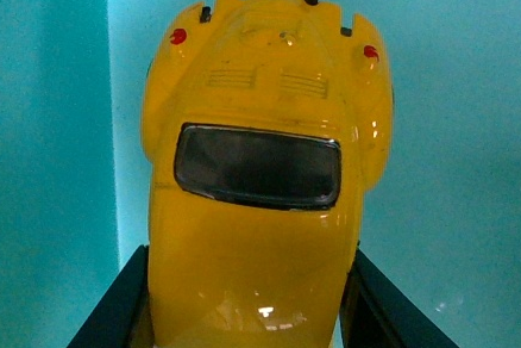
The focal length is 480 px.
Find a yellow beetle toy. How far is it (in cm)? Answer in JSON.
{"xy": [248, 273], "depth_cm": 7.8}
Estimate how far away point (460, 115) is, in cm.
14.1
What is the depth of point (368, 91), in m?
0.085
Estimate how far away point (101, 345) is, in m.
0.069
